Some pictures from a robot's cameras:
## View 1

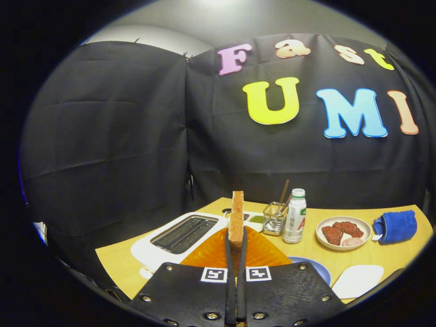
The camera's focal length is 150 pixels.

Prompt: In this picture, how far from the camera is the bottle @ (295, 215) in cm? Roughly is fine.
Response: 34 cm

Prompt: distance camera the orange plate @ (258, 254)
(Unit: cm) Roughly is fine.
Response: 8 cm

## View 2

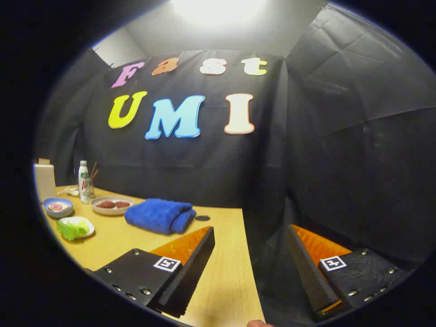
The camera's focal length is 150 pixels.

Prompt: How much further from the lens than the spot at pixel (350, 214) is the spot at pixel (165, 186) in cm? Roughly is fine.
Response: 49 cm

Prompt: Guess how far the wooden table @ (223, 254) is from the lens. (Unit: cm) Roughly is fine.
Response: 26 cm

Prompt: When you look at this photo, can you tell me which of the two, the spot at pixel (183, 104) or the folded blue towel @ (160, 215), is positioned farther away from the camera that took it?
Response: The spot at pixel (183, 104)

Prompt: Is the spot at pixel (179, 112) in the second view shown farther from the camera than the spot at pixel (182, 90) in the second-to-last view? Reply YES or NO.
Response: NO

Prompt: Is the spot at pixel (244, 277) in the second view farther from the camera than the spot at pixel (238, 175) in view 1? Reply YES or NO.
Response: NO

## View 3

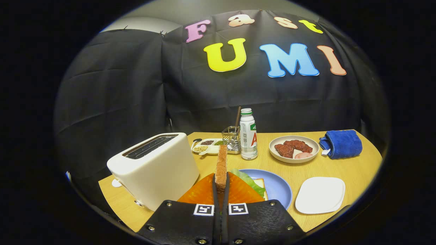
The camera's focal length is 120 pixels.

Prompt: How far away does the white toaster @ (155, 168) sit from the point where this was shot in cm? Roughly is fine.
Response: 17 cm

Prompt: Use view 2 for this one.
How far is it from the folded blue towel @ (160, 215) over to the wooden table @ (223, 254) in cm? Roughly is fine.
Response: 20 cm

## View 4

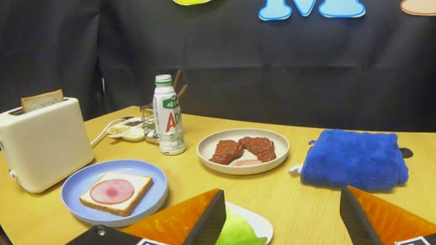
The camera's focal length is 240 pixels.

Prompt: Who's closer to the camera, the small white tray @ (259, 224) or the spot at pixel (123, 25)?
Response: The small white tray @ (259, 224)

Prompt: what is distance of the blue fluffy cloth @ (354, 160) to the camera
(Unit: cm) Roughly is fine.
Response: 33 cm

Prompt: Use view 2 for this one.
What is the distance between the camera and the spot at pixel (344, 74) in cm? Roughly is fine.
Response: 29 cm

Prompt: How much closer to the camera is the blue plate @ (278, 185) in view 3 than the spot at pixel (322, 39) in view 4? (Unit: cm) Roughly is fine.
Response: 43 cm

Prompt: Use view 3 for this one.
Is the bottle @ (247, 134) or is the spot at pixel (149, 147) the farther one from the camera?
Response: The bottle @ (247, 134)

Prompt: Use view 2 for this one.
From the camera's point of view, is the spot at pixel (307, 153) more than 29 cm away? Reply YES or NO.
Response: YES

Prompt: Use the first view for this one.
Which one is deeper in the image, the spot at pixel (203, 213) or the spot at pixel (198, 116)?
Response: The spot at pixel (198, 116)

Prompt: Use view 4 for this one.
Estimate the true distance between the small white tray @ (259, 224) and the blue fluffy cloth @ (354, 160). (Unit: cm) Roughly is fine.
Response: 19 cm

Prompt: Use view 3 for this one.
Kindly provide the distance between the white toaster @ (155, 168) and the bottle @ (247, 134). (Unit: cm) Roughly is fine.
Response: 29 cm

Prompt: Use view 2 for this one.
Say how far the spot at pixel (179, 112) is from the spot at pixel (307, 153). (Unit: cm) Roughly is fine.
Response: 76 cm

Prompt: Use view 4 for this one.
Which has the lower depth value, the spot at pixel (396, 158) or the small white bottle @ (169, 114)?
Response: The spot at pixel (396, 158)

